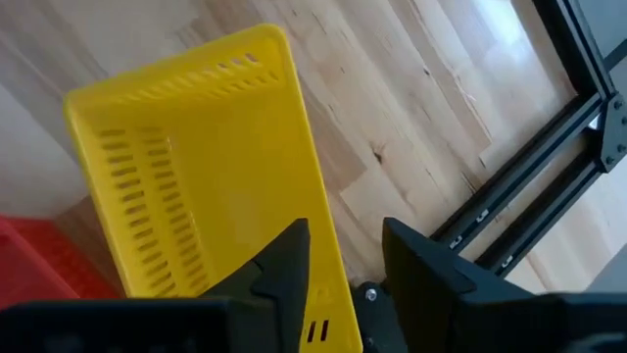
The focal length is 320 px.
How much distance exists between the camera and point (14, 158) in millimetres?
203

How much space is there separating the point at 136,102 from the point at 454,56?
0.272 metres

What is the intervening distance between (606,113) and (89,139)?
450mm

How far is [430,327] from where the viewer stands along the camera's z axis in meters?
0.071

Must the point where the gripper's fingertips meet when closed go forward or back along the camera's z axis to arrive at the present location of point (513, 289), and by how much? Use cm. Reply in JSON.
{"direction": "back", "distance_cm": 4.8}

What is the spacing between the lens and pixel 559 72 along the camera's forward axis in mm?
339

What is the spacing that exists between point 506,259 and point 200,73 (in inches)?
12.36

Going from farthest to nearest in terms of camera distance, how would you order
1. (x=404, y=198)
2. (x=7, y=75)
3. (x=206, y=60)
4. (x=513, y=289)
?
(x=404, y=198) > (x=7, y=75) > (x=206, y=60) > (x=513, y=289)

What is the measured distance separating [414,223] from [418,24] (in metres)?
0.182

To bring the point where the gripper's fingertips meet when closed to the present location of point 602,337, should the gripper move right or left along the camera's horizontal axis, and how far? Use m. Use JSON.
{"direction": "right", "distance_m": 0.022}

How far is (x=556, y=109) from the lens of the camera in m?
0.339

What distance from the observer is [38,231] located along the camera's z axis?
18.4cm

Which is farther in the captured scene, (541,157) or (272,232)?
(541,157)

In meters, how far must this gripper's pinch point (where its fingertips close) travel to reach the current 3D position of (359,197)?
0.169

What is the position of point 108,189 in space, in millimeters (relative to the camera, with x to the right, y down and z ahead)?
(-107, 6, 161)

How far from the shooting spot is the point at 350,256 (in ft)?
0.905

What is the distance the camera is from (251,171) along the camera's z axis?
0.243 metres

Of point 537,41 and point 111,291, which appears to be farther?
point 537,41

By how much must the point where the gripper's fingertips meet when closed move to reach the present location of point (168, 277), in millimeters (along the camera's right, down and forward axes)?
(-103, 43, 86)

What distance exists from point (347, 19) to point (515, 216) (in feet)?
0.833

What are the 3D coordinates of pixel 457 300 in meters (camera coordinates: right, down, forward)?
(0.026, 0.023, 0.060)

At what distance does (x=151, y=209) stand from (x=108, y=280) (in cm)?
7.5

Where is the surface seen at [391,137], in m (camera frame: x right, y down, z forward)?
(0.065, -0.035, 0.284)

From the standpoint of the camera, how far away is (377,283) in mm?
284

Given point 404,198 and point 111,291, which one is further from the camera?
point 404,198

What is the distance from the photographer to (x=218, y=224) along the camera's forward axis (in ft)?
0.795

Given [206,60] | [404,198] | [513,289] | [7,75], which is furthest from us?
[404,198]
